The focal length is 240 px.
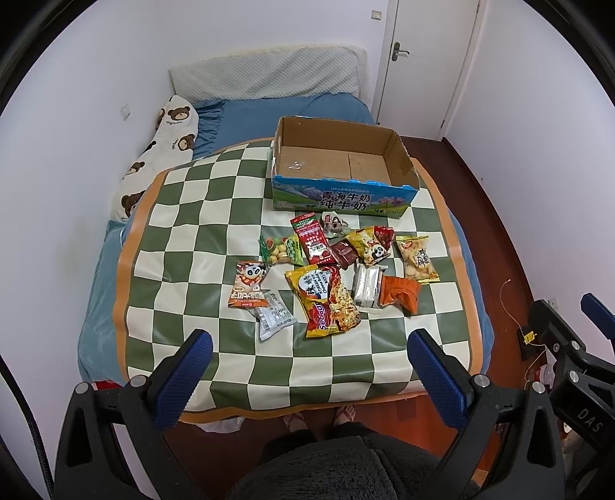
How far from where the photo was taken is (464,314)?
0.372 meters

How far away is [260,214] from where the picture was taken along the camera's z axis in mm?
426

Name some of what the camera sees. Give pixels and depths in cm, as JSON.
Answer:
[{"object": "biscuit bag", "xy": [417, 258], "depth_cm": 41.7}, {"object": "bear-print pillow", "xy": [162, 154], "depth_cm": 99.3}, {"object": "yellow-red noodle pack", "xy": [327, 304], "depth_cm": 38.0}, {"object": "empty cardboard milk box", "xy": [342, 194], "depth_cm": 38.2}, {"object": "green-and-white checkered mat", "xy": [200, 239], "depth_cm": 40.1}, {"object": "grey headboard cushion", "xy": [265, 75], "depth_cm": 131.6}]

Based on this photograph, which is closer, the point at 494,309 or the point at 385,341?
the point at 385,341

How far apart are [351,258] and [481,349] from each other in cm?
31.6

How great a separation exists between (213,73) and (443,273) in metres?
1.897

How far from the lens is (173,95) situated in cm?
125.5

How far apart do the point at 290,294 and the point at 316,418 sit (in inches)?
32.54

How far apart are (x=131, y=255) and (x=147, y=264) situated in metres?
0.052

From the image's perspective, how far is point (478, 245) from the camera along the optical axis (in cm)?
135.6

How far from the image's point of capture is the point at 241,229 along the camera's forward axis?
41.2 cm

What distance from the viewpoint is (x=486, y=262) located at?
1289mm

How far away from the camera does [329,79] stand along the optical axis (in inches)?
54.21

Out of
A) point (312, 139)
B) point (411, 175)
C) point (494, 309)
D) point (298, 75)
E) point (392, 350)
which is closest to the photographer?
point (392, 350)

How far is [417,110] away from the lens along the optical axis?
1.679m

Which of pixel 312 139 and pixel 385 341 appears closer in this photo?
pixel 385 341

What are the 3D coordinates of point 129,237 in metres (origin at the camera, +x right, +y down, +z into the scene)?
(-0.385, -0.051, 0.396)

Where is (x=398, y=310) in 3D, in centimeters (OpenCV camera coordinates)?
(15.4, 8.6, 38.3)
